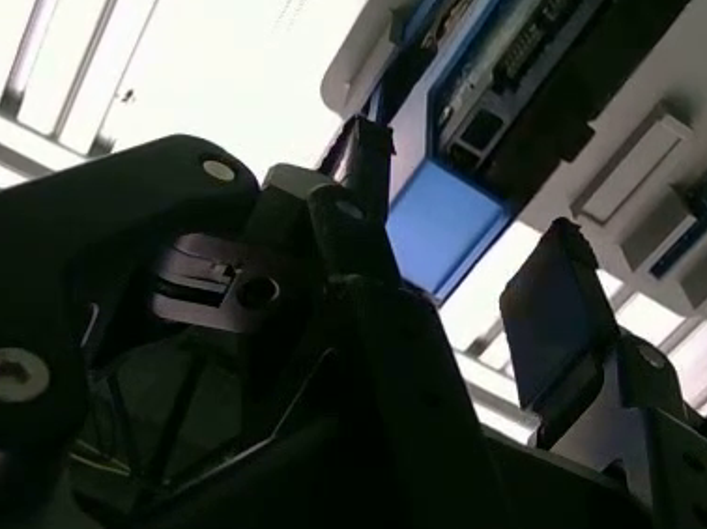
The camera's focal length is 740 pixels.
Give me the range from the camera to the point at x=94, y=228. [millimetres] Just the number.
89
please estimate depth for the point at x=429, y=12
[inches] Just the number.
9.6
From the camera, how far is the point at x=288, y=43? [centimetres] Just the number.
29.7
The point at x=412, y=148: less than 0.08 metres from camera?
No.
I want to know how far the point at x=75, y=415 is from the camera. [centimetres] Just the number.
6.8
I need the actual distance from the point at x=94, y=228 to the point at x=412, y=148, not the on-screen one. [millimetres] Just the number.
86
